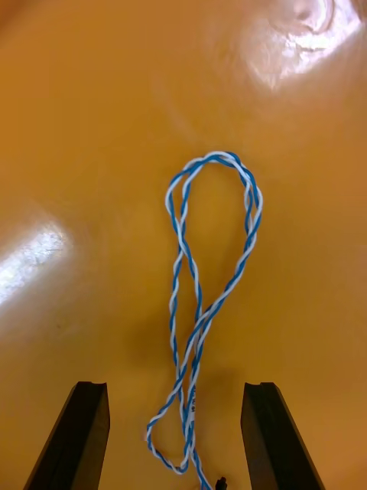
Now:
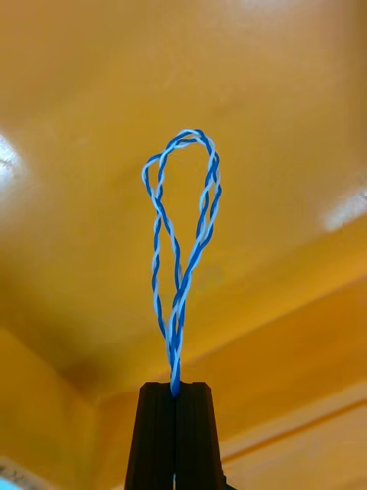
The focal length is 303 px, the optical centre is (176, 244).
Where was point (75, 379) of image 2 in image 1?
out of view
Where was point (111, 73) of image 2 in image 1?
[98, 255]
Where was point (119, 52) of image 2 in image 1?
[106, 230]
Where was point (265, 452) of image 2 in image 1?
out of view
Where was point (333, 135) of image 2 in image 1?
out of view
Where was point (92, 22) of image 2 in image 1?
[69, 201]
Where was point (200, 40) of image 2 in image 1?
[213, 203]
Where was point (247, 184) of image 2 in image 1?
[303, 372]
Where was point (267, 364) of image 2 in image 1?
out of view
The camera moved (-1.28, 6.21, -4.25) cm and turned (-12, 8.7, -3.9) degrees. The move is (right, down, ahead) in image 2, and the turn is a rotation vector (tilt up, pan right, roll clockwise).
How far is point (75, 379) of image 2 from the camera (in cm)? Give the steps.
Match in image 1: out of view, so can't triangulate
Depth ≈ 23.7 cm
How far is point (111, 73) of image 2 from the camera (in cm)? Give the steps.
Match in image 1: (98, 255)
Lens distortion: small
Corrected for the turn = (98, 255) rotated by (12, -8.7, 3.9) degrees = (46, 182)
Disparity in y = 182 - 73 = 109 px
Pixels from centre = 182 - 244 = -62 px
Depth = (focal length · move down - pixels from centre · move ahead) / disparity = (303 · 6.21 - (-62) · (-4.25)) / 109 = (1881.63 - 263.5) / 109 = 1618.13 / 109 = 14.8 cm
